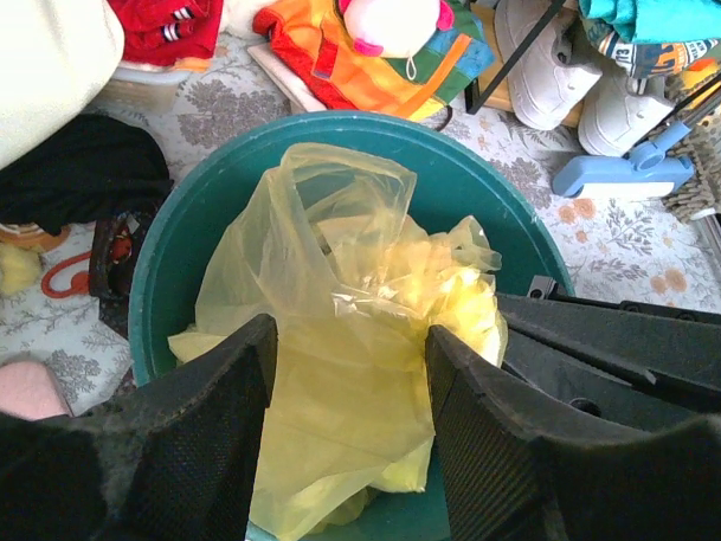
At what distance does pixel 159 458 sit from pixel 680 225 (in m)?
0.892

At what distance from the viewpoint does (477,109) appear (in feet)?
2.268

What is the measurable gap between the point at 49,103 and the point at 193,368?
1.336ft

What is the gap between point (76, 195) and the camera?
1.354 feet

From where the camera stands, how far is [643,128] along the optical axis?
0.634 metres

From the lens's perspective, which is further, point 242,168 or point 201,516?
point 242,168

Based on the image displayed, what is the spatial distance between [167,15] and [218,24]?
0.052 metres

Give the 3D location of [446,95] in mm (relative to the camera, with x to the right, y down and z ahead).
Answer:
(119, -242, 639)

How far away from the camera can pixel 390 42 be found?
0.602m

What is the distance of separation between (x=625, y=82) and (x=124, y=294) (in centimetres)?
68.1

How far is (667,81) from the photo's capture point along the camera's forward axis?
26.88 inches

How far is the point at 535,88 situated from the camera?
638 millimetres

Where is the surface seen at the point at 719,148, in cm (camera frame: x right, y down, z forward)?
(65.5, -22.2, 84.1)

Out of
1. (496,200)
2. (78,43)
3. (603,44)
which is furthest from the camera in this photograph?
(603,44)

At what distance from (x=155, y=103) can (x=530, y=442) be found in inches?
21.96

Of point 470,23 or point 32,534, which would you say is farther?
point 470,23

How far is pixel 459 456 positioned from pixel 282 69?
56.9 centimetres

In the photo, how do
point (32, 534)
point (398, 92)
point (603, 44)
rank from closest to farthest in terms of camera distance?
1. point (32, 534)
2. point (603, 44)
3. point (398, 92)

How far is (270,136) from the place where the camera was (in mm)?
257

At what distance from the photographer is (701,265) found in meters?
0.738

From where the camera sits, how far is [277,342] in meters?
0.159

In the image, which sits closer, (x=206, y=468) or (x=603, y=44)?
(x=206, y=468)

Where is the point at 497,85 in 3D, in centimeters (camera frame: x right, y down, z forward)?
(20.2, -27.1, 68.0)
